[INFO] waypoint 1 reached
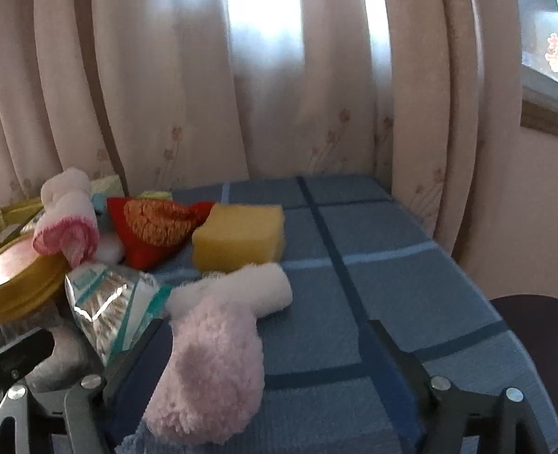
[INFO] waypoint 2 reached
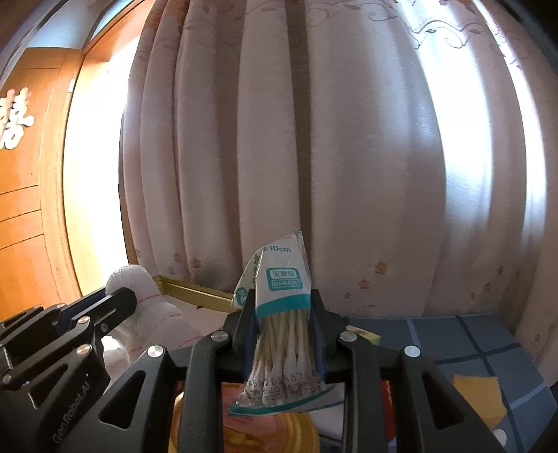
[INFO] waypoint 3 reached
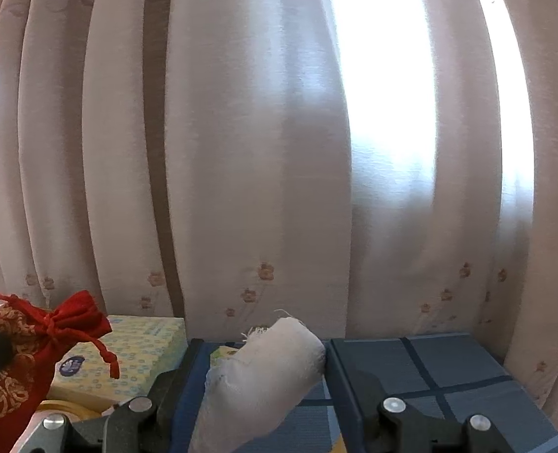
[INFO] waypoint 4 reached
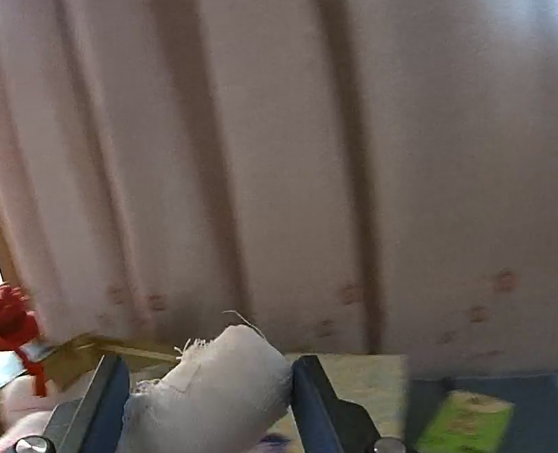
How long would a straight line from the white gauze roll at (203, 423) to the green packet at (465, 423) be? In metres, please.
0.211
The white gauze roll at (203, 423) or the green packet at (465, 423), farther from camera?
green packet
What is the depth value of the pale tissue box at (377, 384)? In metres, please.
0.245
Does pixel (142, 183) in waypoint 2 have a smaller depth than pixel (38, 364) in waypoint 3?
no
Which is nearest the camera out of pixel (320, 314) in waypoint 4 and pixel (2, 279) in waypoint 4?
pixel (320, 314) in waypoint 4
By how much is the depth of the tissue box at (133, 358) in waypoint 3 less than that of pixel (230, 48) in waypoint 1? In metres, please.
0.114
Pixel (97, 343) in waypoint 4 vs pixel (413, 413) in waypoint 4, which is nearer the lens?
pixel (413, 413) in waypoint 4
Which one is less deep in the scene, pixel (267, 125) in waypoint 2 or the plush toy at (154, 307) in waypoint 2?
plush toy at (154, 307) in waypoint 2
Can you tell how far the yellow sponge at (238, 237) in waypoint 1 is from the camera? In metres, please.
0.201
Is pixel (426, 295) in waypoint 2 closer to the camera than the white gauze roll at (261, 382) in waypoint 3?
no
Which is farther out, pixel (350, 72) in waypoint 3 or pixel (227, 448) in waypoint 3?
pixel (350, 72) in waypoint 3
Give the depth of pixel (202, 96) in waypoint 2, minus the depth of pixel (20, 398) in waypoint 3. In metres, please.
0.152
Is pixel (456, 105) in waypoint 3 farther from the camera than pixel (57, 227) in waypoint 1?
yes
